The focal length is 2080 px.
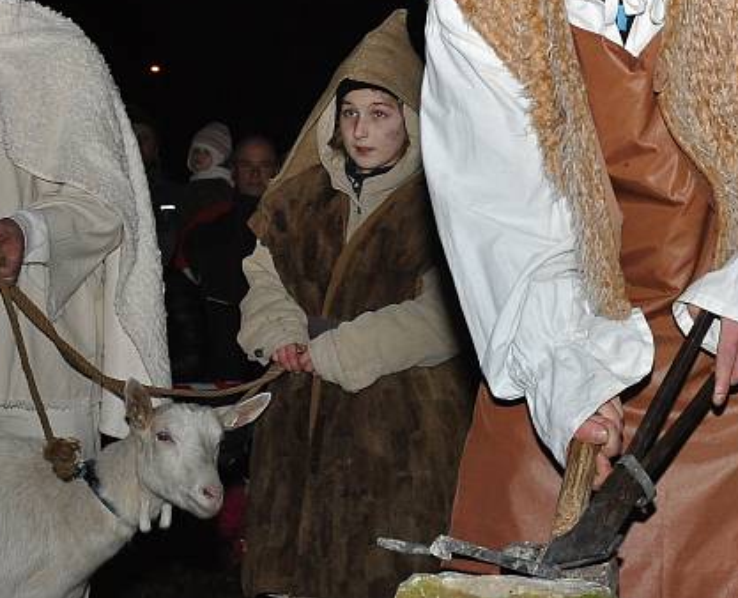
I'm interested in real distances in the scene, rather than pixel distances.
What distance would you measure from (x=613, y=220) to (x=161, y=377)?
334 centimetres

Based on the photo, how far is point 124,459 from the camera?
247 inches

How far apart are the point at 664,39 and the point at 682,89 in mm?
99

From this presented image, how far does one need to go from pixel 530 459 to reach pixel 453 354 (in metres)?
3.31

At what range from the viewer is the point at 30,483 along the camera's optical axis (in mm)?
6171

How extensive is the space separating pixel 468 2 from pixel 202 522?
302 inches

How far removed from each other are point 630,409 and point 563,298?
0.24m

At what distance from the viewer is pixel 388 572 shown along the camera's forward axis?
6725 mm

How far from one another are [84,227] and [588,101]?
9.68ft

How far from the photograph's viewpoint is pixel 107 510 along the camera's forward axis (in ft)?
20.4

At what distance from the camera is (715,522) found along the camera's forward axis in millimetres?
3427

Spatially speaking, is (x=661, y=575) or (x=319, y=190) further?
(x=319, y=190)

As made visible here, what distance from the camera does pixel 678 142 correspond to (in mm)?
3394

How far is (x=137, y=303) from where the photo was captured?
6.51m

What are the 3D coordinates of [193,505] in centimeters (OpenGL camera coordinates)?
(-52, -61, -620)

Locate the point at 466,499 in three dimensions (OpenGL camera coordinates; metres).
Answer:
(0.17, -0.36, -3.71)

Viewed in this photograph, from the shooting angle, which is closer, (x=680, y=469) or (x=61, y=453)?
(x=680, y=469)

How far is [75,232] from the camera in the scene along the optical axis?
242 inches

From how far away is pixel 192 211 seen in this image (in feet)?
39.4

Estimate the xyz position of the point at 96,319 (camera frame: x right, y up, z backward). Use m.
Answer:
(-0.85, -0.06, -6.53)

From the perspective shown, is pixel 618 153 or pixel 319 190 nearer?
pixel 618 153
